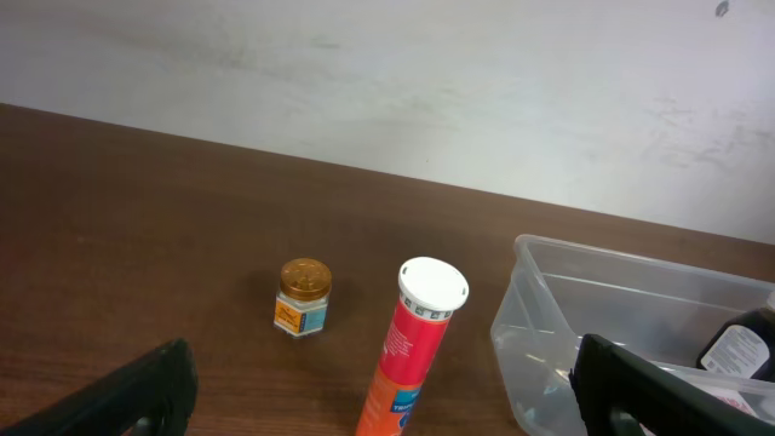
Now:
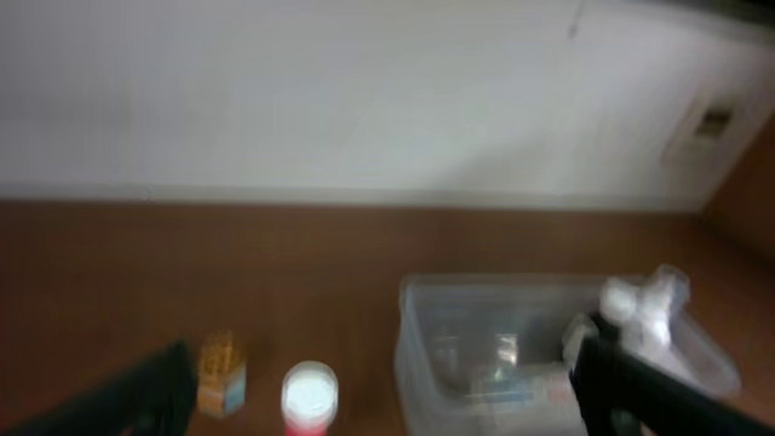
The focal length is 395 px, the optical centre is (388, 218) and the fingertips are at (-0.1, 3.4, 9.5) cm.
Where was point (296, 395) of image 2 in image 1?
[416, 279]
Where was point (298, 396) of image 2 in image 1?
[419, 280]
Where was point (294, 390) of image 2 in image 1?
[415, 273]
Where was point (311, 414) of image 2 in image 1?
[435, 305]
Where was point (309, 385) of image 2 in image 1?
[434, 271]
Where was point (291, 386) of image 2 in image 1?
[412, 267]
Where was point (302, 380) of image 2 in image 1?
[424, 263]
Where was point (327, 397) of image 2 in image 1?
[458, 286]
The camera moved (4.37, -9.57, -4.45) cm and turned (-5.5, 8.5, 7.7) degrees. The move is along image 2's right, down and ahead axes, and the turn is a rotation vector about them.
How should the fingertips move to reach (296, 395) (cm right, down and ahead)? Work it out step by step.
Match in image 1: (416, 279)
Lens distortion: small
Without the rotation = (416, 279) rotated by (5.5, -8.5, -7.7) degrees = (363, 240)
Disparity in y = 240 - 395 = -155 px
Pixels from centre = 240 - 218 = 22 px
Depth = (focal length · move down - pixels from centre · move ahead) / disparity = (395 · (-9.57) - 22 · (-4.45)) / (-155) = (-3780.15 - (-97.9)) / (-155) = -3682.25 / (-155) = 23.8 cm
Right of the camera = (x - centre x) · depth / focal length = (296 - 388) · 23.8 / 395 = -5.5 cm
Down from the camera = (y - centre y) · depth / focal length = (395 - 218) · 23.8 / 395 = 10.7 cm
Offset = (right, down, depth) - fingertips = (-5.5, 10.7, 23.8) - (-0.1, 3.4, 9.5) = (-5.4, 7.3, 14.3) cm
Between the fingers? no
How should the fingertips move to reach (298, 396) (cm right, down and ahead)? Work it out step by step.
Match in image 1: (419, 280)
Lens distortion: small
Without the rotation = (419, 280) rotated by (5.5, -8.5, -7.7) degrees = (366, 241)
Disparity in y = 241 - 396 = -155 px
Pixels from centre = 241 - 218 = 23 px
Depth = (focal length · move down - pixels from centre · move ahead) / disparity = (395 · (-9.57) - 23 · (-4.45)) / (-155) = (-3780.15 - (-102.35)) / (-155) = -3677.8 / (-155) = 23.7 cm
Right of the camera = (x - centre x) · depth / focal length = (298 - 388) · 23.7 / 395 = -5.4 cm
Down from the camera = (y - centre y) · depth / focal length = (396 - 218) · 23.7 / 395 = 10.7 cm
Offset = (right, down, depth) - fingertips = (-5.4, 10.7, 23.7) - (-0.1, 3.4, 9.5) = (-5.3, 7.3, 14.2) cm
Between the fingers? no
